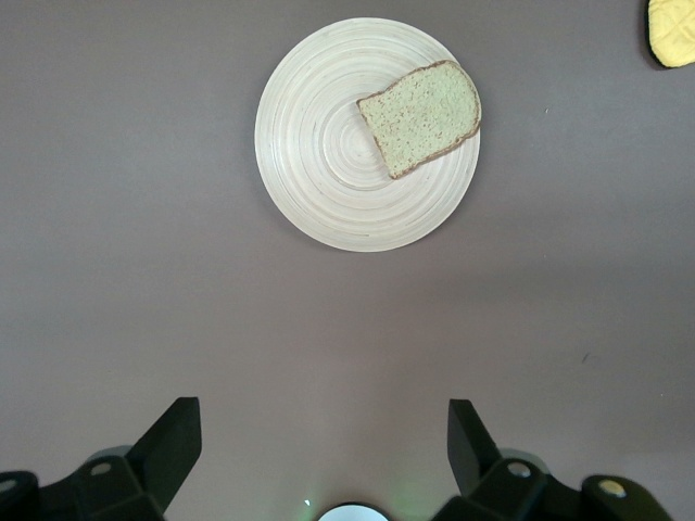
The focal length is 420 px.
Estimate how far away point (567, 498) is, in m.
0.103
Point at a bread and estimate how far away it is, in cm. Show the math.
Pixel: (421, 117)
Endpoints: (375, 140), (476, 88)
Span in the image = sqrt((476 - 375)^2 + (140 - 88)^2) = 114 px
Physical span: about 14.3 cm
Depth = focal length * physical span / span in the image = 420 * 14.3 / 114 = 52.7 cm
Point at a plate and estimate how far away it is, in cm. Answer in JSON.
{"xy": [326, 152], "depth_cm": 59.7}
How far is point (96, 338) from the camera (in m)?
0.674
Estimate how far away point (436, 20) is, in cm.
56.9
